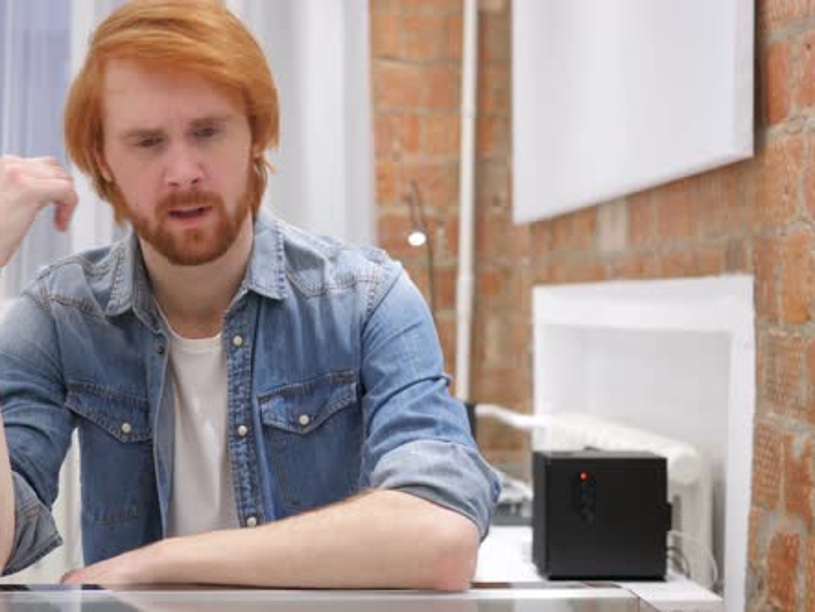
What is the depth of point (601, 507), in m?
1.806
